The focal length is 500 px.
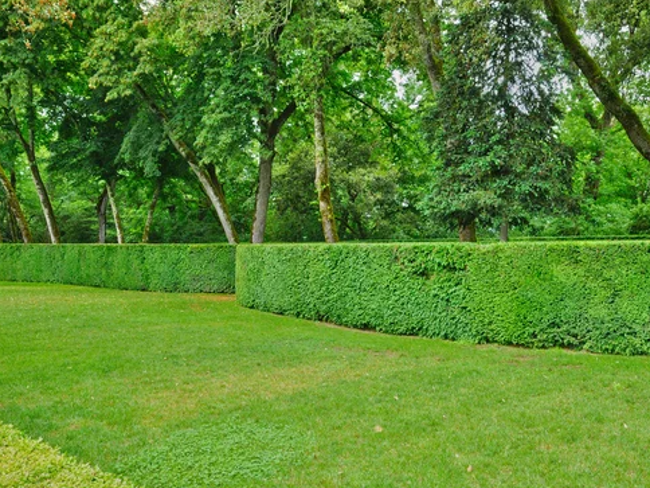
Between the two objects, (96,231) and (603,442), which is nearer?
(603,442)

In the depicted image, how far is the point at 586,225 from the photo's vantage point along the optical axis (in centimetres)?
1828

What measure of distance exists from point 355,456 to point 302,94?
10.9 metres

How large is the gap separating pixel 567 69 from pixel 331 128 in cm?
1049

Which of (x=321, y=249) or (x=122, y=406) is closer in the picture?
(x=122, y=406)

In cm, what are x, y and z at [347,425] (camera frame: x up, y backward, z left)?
(-179, -492, -22)

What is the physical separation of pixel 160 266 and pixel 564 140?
575 inches

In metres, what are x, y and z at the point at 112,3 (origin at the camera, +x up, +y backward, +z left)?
(7.78, -16.65, 6.87)

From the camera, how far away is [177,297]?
1565 centimetres

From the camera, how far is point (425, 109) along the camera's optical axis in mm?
14705

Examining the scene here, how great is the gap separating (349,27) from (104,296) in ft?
35.9

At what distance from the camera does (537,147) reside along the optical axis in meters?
12.4

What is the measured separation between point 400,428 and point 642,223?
17767 mm

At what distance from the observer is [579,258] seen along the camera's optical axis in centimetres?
781

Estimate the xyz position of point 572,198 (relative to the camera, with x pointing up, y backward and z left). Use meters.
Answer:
(1.18, -12.67, -6.43)

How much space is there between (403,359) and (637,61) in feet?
31.0

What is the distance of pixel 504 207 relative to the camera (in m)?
12.4

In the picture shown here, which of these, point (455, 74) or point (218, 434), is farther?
point (455, 74)

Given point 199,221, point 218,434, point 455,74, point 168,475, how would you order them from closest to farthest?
point 168,475 → point 218,434 → point 455,74 → point 199,221

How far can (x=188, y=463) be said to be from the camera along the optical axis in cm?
420

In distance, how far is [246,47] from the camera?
15711 millimetres

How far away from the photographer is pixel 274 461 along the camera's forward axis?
4186mm

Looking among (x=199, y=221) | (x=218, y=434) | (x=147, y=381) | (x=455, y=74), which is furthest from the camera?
(x=199, y=221)
